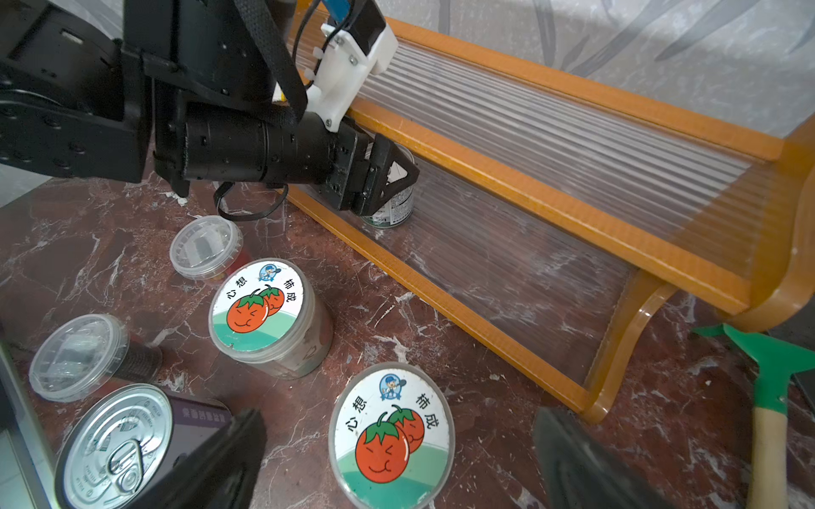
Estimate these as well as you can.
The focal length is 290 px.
To center the lid @ (392, 433) on the gripper's axis, what sideways and vertical motion is required? Write numbers in words. left: five millimetres / down: ninety-three millimetres
To reach the short labelled tin @ (142, 428), how far do I go left or right, up or down, forward or back? Write numbers in words. left: one hundred eighty-two millimetres / down: one hundred four millimetres / forward: sixty-six millimetres
Say the depth of the lid @ (392, 433). Write numbers in words. one hundred eighty-eight millimetres
